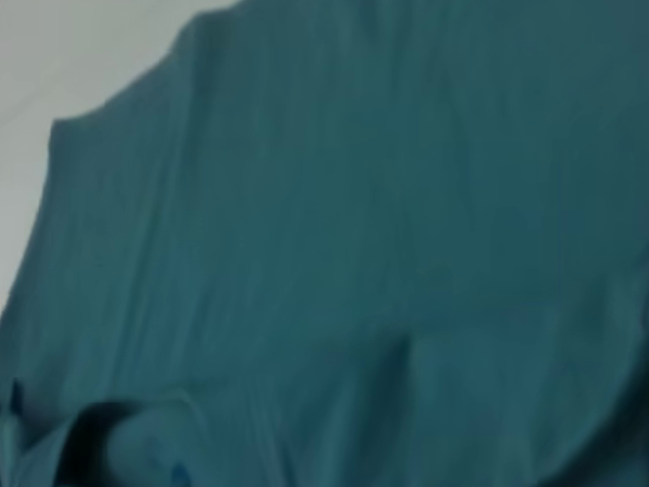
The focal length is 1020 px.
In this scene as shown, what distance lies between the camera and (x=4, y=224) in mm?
765

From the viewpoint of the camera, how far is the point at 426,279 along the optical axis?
349mm

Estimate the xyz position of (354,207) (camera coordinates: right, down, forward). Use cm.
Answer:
(1.2, -1.4, 40.2)

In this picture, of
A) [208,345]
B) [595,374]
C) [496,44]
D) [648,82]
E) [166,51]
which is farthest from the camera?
[166,51]

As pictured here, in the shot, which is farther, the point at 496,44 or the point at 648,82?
the point at 496,44

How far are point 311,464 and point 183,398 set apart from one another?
8.3cm

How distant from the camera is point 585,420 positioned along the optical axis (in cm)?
27.2

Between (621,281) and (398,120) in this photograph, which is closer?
(621,281)

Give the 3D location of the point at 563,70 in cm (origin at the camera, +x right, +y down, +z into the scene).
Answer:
(8.0, -5.8, 34.4)

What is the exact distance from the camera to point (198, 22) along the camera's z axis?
61.9 centimetres

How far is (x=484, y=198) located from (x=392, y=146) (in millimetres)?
65

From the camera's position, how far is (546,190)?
12.82 inches

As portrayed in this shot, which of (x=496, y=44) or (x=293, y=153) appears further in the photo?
(x=293, y=153)

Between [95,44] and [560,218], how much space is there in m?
0.530

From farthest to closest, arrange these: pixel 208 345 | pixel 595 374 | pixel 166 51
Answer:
pixel 166 51
pixel 208 345
pixel 595 374

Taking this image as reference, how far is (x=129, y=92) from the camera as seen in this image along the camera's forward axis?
2.160 ft

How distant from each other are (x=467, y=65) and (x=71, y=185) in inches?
13.90

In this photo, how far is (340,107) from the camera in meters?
0.444

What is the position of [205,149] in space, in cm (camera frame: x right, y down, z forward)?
(-6.2, -4.9, 53.3)

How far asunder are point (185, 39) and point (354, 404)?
1.157 ft

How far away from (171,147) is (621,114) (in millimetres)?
307

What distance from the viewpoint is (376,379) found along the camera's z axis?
0.335m

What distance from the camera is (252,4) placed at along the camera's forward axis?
56.7 centimetres
